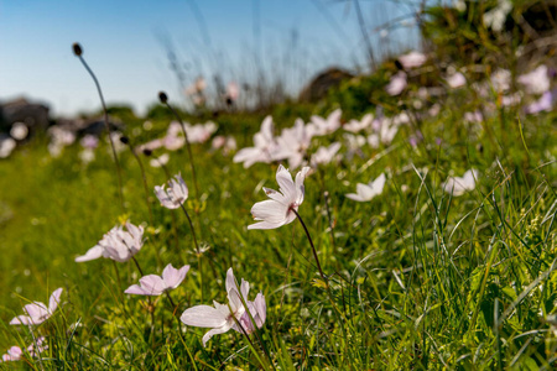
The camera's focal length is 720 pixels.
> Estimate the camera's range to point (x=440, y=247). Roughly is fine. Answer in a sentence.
Point (x=440, y=247) has a depth from the camera of 0.44m.
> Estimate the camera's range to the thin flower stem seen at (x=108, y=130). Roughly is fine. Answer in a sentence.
The thin flower stem seen at (x=108, y=130) has a depth from the camera of 0.60m.
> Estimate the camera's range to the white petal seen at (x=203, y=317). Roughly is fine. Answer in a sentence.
The white petal seen at (x=203, y=317) has a depth from the camera of 0.41m.
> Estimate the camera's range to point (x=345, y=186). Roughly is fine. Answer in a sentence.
Point (x=345, y=186) has a depth from the camera of 0.70m.
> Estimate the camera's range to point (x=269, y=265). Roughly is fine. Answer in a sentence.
Point (x=269, y=265) has a depth from the camera of 0.58m.
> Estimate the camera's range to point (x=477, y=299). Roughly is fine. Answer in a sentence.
Point (x=477, y=299) has a depth from the camera of 0.42m.
